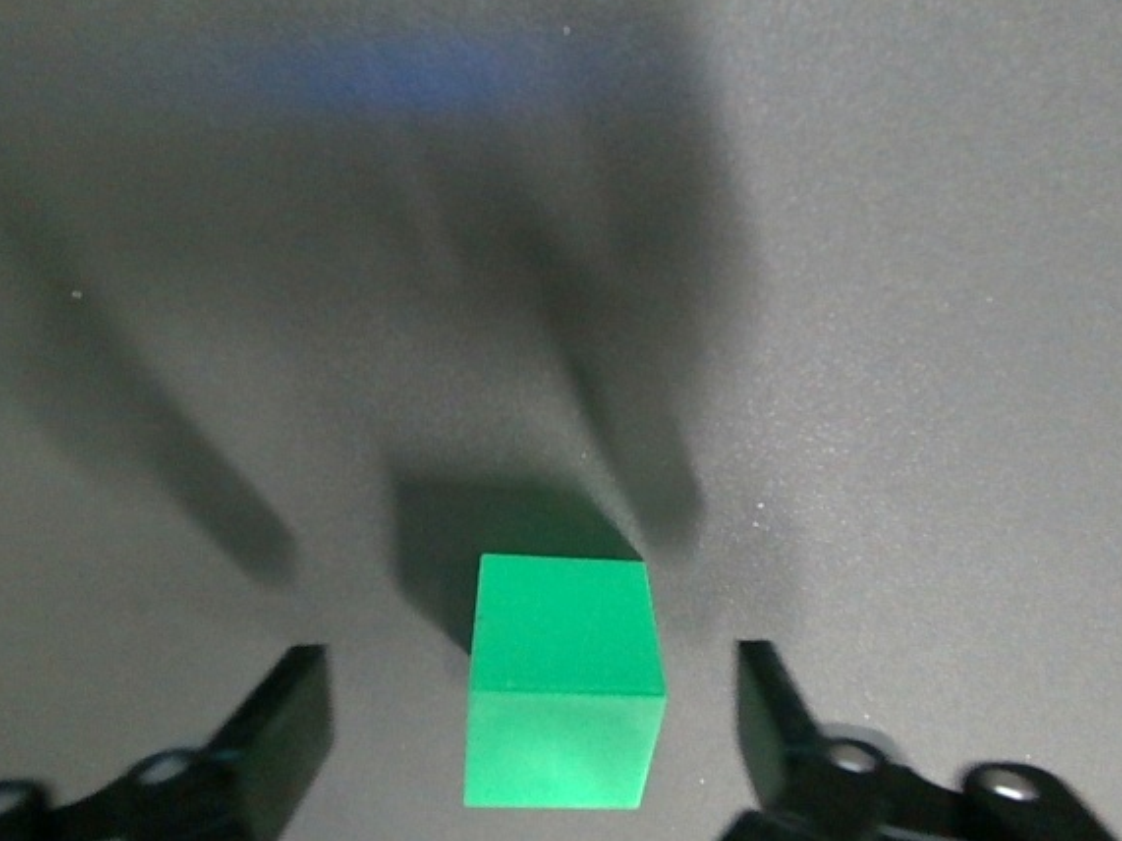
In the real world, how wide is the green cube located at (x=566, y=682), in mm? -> approx. 33mm
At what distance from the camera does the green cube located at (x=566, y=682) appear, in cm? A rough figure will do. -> approx. 13cm
